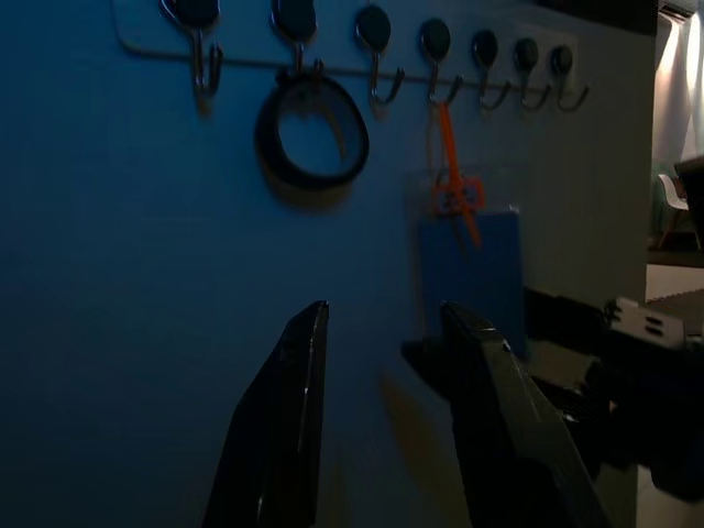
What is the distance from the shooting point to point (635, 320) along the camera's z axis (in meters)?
0.198

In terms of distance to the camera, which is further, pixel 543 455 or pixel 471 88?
pixel 471 88

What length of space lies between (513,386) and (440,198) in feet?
0.546

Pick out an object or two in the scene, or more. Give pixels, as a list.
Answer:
- ring (310, 132)
- card (470, 275)

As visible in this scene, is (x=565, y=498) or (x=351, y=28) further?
(x=351, y=28)

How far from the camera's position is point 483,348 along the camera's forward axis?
0.274 ft

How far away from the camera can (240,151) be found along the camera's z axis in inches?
6.82

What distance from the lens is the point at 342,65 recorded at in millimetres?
195

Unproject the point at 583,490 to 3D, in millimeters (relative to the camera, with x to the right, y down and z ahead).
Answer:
(33, 32, 63)

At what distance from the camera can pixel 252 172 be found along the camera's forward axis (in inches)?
6.97

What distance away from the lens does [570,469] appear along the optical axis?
0.215 ft

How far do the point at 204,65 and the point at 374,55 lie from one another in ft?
0.270

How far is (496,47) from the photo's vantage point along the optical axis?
10.20 inches

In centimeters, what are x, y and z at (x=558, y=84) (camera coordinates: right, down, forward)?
(14.5, -12.9, 30.8)

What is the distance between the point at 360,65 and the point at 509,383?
172 mm

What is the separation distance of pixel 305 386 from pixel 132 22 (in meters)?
0.141

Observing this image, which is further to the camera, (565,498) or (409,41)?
(409,41)

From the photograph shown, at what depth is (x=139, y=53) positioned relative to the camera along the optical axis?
14.8 cm
